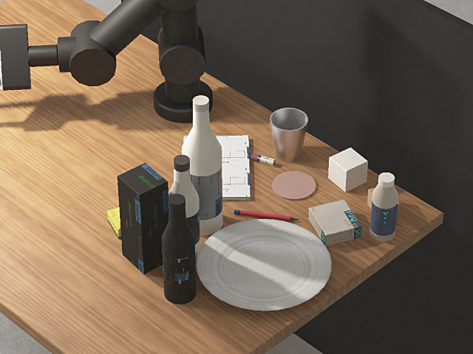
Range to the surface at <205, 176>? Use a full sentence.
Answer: Judging by eye, the surface at <205, 176> is 9.7 ft from the camera.
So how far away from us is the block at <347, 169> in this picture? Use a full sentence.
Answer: The camera sees the block at <347, 169> at a depth of 10.3 ft.
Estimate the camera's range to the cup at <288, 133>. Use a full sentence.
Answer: Along the camera's viewing axis, the cup at <288, 133> is 10.4 ft out.
